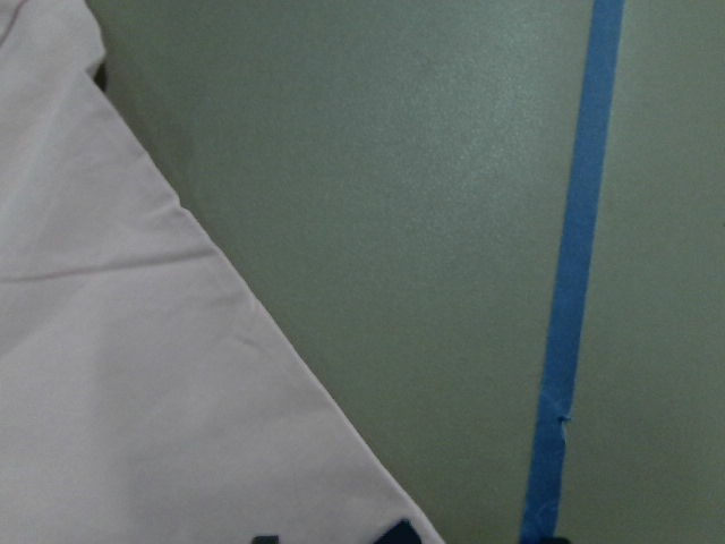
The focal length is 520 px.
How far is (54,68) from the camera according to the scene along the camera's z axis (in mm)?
167

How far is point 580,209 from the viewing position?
0.545 ft

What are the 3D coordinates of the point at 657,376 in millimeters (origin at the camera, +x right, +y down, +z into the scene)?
(90, 33, 160)

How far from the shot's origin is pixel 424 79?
0.559 ft

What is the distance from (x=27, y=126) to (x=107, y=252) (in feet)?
0.159

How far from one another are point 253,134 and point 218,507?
113mm

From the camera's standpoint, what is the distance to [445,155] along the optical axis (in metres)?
0.167

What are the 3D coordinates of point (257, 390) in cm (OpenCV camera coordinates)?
(-3.2, 3.6, 15.6)

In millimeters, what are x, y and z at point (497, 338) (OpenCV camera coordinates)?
(41, 21, 160)

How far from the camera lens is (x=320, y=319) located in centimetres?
15.9

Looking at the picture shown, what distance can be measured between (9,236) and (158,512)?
9.4cm

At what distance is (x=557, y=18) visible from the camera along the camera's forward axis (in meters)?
0.175

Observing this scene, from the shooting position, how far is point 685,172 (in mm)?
169

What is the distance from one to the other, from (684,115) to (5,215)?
0.219m

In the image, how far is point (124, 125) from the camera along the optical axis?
0.542 ft

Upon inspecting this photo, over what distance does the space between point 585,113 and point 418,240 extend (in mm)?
69

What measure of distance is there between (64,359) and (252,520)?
0.239 feet

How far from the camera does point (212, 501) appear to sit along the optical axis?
0.151 m
